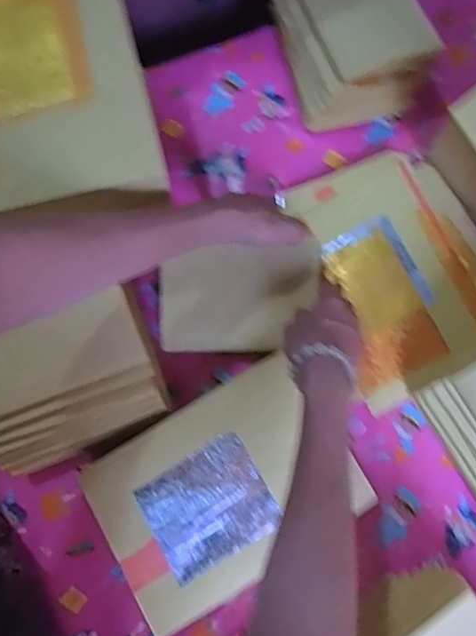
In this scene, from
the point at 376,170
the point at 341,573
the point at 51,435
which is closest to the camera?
the point at 341,573

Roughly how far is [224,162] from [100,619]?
48.2cm

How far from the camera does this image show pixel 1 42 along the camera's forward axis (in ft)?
1.498

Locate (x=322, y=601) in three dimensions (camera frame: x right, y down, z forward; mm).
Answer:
(48, 160, 338)

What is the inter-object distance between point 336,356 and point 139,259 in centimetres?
17.8

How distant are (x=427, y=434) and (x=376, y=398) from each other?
0.213 feet

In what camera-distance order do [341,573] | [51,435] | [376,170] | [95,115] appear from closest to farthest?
[341,573] < [95,115] < [51,435] < [376,170]

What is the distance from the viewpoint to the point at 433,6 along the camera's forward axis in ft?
2.141

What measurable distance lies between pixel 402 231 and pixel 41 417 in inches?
15.94

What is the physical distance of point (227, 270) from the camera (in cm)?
59.2

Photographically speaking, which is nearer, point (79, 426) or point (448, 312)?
point (79, 426)

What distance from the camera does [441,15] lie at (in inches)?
25.69

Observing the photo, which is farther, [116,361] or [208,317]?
[208,317]

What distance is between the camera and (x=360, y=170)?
1.995ft

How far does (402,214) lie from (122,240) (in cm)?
33.6

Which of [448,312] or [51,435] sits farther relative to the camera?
[448,312]

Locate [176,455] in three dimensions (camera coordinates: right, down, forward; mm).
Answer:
(-57, 126, 550)

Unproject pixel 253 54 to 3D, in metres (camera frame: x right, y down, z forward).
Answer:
(0.019, -0.319, 0.678)

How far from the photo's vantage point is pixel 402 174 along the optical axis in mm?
599

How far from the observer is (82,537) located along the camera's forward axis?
23.70 inches

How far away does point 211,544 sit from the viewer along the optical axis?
0.533m

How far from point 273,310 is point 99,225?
0.242 metres

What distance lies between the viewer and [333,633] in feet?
1.068
